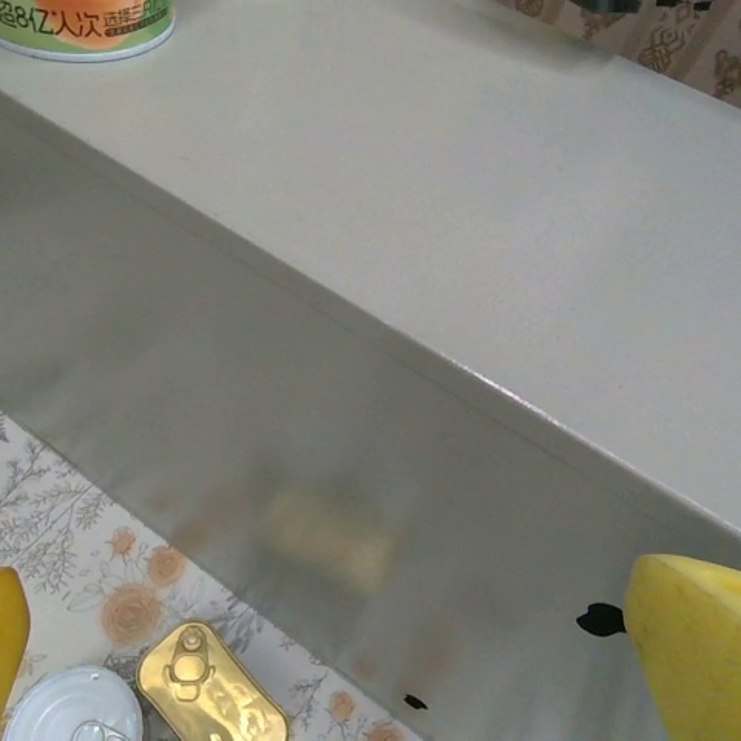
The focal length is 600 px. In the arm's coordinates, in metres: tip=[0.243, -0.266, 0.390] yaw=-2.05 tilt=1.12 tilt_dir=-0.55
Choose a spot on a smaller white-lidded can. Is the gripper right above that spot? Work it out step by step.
Smaller white-lidded can: pixel (81, 703)
Going straight down, the gripper lands at: (307, 632)
Offset right in the image ≈ -0.098 m
Offset up in the image ≈ 0.030 m (measured in the arm's xy plane; from this camera angle, the point appears below the landing spot)
Image right, in the arm's axes = (cos(yaw), sin(yaw)) = (cos(-2.05), sin(-2.05)) = (-0.461, -0.887)
Image up, in the arm's axes = (-sin(yaw), cos(yaw)) = (0.887, -0.461)
Move = offset right * image right + offset up * image up = -0.098 * (-0.461, -0.887) + 0.030 * (0.887, -0.461) = (0.072, 0.073) m
New position = tip + move = (0.243, -0.266) + (0.072, 0.073) = (0.315, -0.193) m
Length of the move = sqrt(0.072^2 + 0.073^2) = 0.103 m
Lined up (within 0.02 m)? 0.103 >= 0.02, so no
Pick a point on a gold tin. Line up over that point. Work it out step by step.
Gold tin: pixel (190, 675)
Going straight down, the gripper lands at: (307, 632)
Offset right in the image ≈ -0.038 m
Offset up in the image ≈ 0.049 m (measured in the arm's xy plane; from this camera angle, the point appears below the landing spot)
Image right, in the arm's axes = (cos(yaw), sin(yaw)) = (cos(-2.05), sin(-2.05)) = (-0.461, -0.887)
Image up, in the arm's axes = (-sin(yaw), cos(yaw)) = (0.887, -0.461)
Move = offset right * image right + offset up * image up = -0.038 * (-0.461, -0.887) + 0.049 * (0.887, -0.461) = (0.061, 0.011) m
New position = tip + move = (0.243, -0.266) + (0.061, 0.011) = (0.304, -0.255) m
Length of the move = sqrt(0.061^2 + 0.011^2) = 0.062 m
Lined up already (within 0.02 m)? 0.062 >= 0.02, so no
